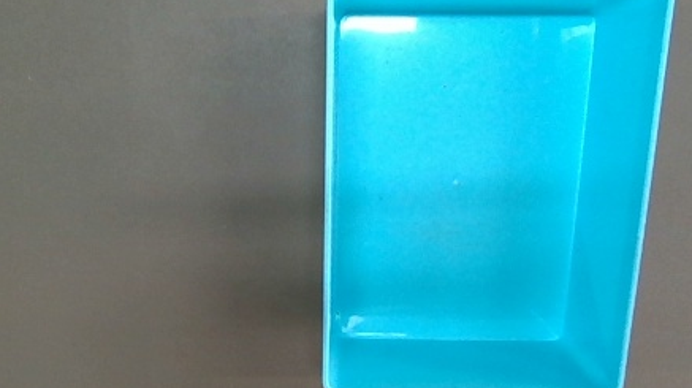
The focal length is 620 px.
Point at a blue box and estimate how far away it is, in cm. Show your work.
Position in the image: (494, 103)
Opposite edges: (326, 186), (648, 189)
Size in pixels = √((648 − 326)² + (189 − 186)²) = 322 px
Actual size ≈ 25.6 cm
Depth = focal length × actual size / size in pixels = 620 × 25.6 / 322 = 49.3 cm
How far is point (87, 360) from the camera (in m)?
0.602
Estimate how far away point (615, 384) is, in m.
0.483
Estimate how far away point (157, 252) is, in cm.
57.4
